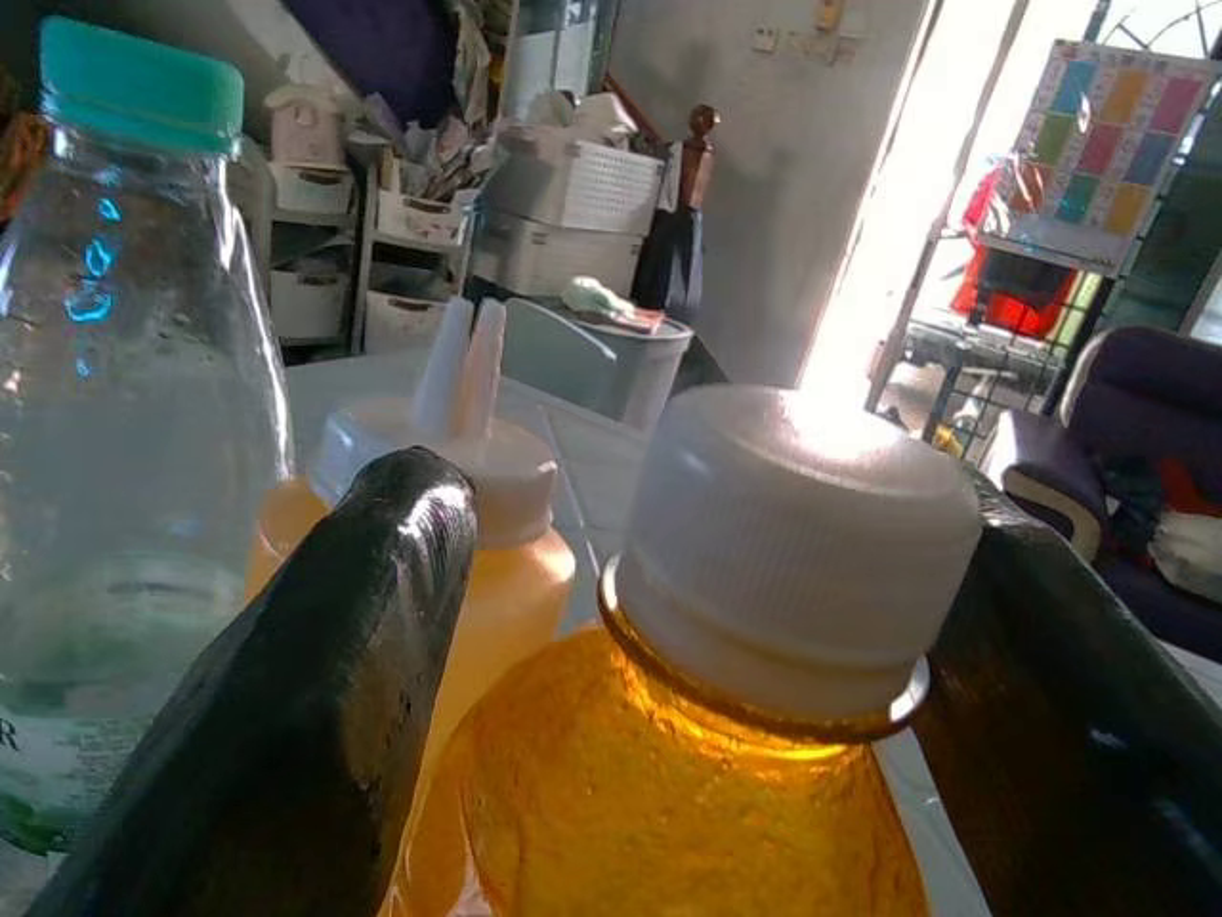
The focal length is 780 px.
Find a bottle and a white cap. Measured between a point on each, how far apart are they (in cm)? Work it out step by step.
Bottle: at (673, 763), depth ≈ 7.2 cm
White cap: at (804, 535), depth ≈ 6.2 cm
Offset in the image plane ≈ 2.4 cm
Depth offset = 7.2 − 6.2 = 1.0 cm
Distance = √(offset in the image plane² + depth offset²) = √(2.4² + 1.0²) = 2.6 cm
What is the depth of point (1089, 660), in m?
0.06
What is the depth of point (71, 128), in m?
0.14
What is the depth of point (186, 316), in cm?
14.4
